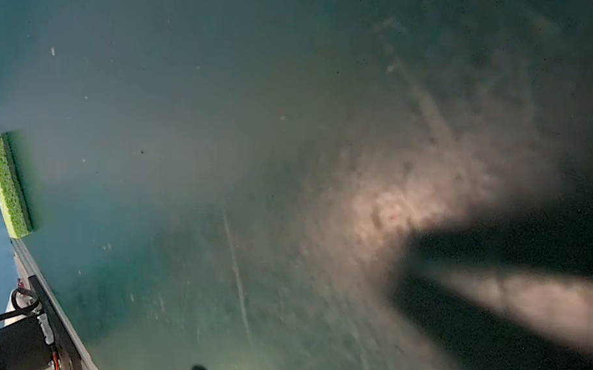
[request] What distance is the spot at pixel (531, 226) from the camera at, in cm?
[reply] 7.8 cm
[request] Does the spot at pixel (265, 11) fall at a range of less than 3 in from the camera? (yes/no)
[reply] No
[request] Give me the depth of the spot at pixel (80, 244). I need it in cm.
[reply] 29.6 cm
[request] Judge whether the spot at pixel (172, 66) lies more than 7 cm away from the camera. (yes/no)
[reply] Yes
